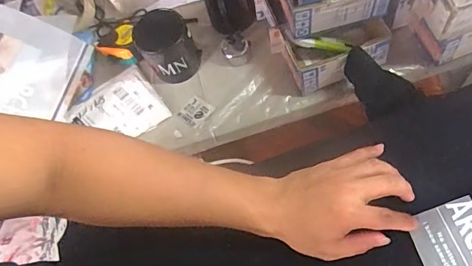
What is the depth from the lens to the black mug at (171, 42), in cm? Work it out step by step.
Edges: (148, 10), (184, 82)
Actual span parallel to the image plane ~ 13.1 cm
Apparent span = sqrt((184 - 148)**2 + (82 - 10)**2) = 80 px
Focal length ~ 420 px
Distance from the camera = focal length * actual span / apparent span = 420 * 13.1 / 80 = 68.8 cm
